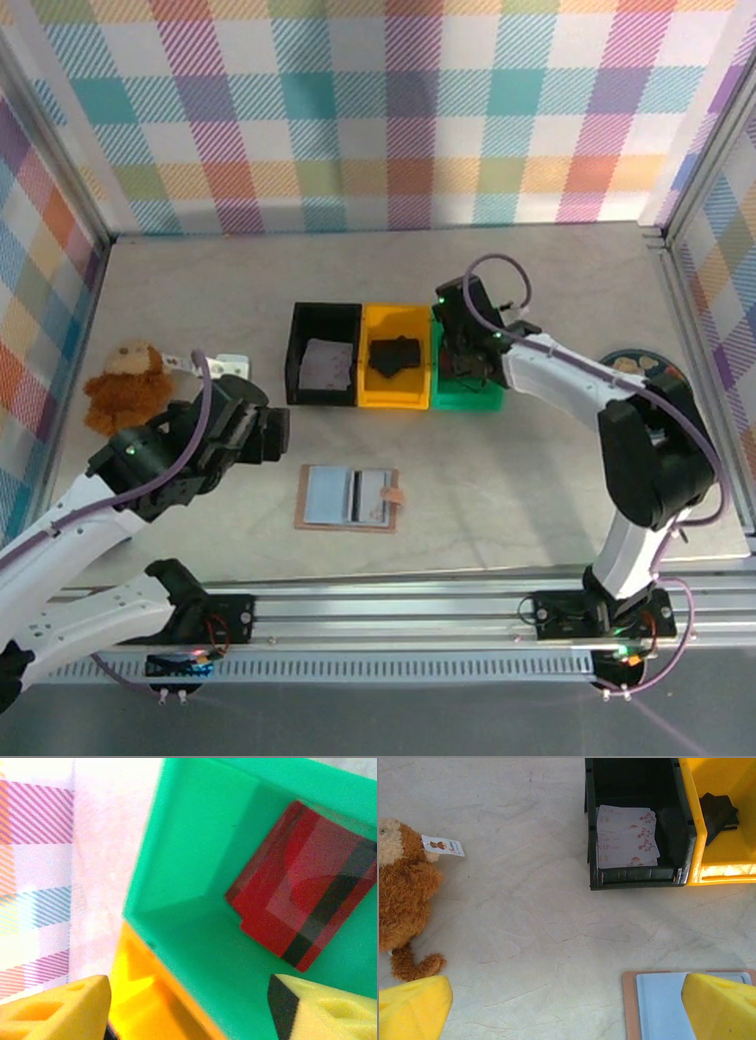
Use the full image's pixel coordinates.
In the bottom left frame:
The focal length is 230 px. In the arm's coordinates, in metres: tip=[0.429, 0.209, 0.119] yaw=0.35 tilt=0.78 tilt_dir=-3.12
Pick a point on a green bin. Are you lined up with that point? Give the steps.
Green bin: at (177, 863)
Going straight down, the gripper lands at: (281, 927)
Error right in the image ≈ -0.057 m
Error up in the image ≈ 0.043 m
Image right, in the arm's axes = (cos(yaw), sin(yaw)) = (cos(0.35), sin(0.35)) = (0.939, 0.343)
Image up, in the arm's axes = (-sin(yaw), cos(yaw)) = (-0.343, 0.939)
Move = error right × image right + error up × image up = -0.057 × (0.939, 0.343) + 0.043 × (-0.343, 0.939) = (-0.068, 0.021) m
New position = tip + move = (0.429, 0.209) + (-0.068, 0.021) = (0.361, 0.230) m
Length of the move = √((-0.068)² + 0.021²) = 0.071 m
Lined up (within 0.02 m)? 0.071 ≥ 0.02, so no
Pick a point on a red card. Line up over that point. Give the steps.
Red card: at (306, 893)
Going straight down, the gripper lands at: (281, 927)
Error right in the image ≈ 0.014 m
Error up in the image ≈ 0.026 m
Image right, in the arm's axes = (cos(yaw), sin(yaw)) = (cos(0.35), sin(0.35)) = (0.939, 0.343)
Image up, in the arm's axes = (-sin(yaw), cos(yaw)) = (-0.343, 0.939)
Move = error right × image right + error up × image up = 0.014 × (0.939, 0.343) + 0.026 × (-0.343, 0.939) = (0.004, 0.029) m
New position = tip + move = (0.429, 0.209) + (0.004, 0.029) = (0.433, 0.238) m
Length of the move = √(0.004² + 0.029²) = 0.029 m
Lined up before moving (within 0.02 m)? 0.029 ≥ 0.02, so no
